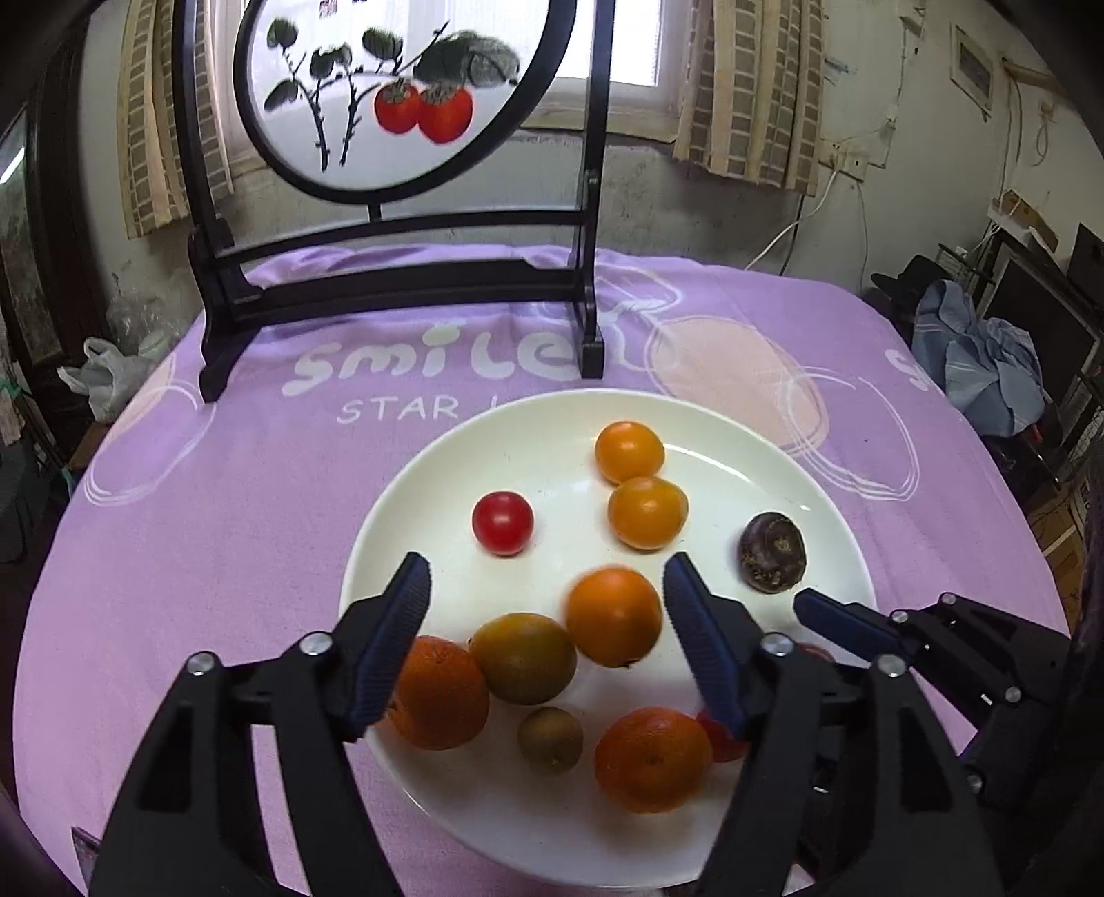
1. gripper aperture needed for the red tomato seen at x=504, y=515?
~2.9 centimeters
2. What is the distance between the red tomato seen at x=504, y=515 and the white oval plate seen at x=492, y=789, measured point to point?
~12.3 centimeters
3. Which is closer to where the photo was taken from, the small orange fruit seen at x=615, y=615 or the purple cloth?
The small orange fruit
